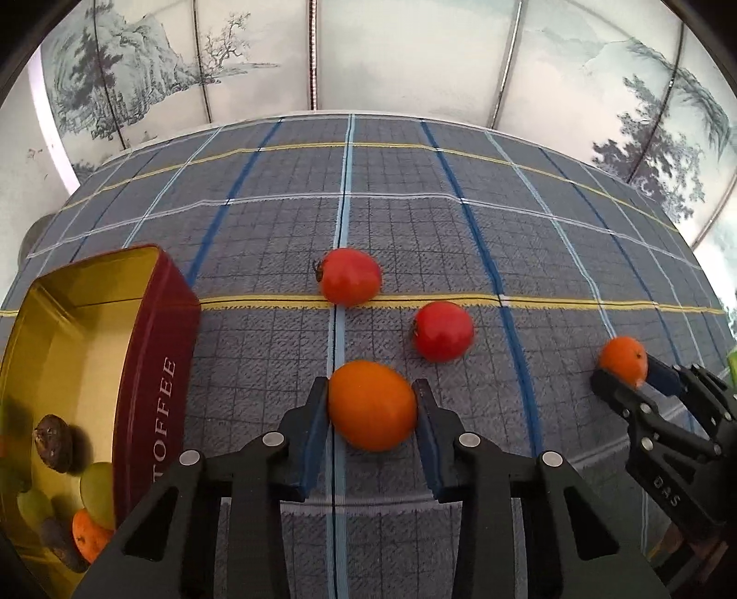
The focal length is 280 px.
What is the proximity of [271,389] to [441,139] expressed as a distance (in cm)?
34.8

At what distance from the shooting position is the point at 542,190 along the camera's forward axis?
0.266 m

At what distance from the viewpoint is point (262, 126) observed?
32.2 cm

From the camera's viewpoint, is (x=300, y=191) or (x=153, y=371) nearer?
(x=153, y=371)

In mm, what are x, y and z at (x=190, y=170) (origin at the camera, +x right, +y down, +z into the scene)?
(-212, -168, 255)

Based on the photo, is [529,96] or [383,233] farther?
[529,96]

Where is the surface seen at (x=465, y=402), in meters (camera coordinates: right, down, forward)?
(0.049, 0.046, 0.134)

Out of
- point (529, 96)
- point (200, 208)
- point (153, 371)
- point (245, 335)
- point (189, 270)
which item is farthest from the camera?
point (529, 96)

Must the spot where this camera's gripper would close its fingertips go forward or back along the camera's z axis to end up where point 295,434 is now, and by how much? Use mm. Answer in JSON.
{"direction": "back", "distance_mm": 52}

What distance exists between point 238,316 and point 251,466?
109 mm

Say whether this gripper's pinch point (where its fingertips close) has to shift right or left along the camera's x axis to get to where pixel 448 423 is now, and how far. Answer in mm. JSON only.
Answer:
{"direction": "right", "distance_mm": 27}

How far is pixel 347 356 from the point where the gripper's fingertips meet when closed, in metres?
0.021

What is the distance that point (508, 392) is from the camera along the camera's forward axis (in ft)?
0.447

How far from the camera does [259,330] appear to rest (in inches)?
5.90

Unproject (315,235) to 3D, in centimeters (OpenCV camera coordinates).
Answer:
(-3.8, -5.4, 19.3)

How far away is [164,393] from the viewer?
0.104m

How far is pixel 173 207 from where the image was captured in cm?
21.5

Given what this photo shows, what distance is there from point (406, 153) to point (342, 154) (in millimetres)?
70

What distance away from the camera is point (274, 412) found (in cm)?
12.6

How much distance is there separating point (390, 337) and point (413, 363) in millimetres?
19

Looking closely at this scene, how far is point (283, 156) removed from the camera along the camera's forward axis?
26.2 cm

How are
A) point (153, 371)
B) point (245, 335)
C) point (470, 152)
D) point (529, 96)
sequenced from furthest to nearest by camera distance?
1. point (529, 96)
2. point (470, 152)
3. point (245, 335)
4. point (153, 371)

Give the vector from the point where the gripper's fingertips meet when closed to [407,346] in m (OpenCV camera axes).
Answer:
(0.021, -0.016, 0.019)

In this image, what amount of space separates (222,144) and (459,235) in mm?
324

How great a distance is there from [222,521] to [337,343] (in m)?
0.112

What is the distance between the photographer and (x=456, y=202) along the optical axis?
22.6 centimetres

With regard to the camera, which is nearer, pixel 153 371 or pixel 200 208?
pixel 153 371
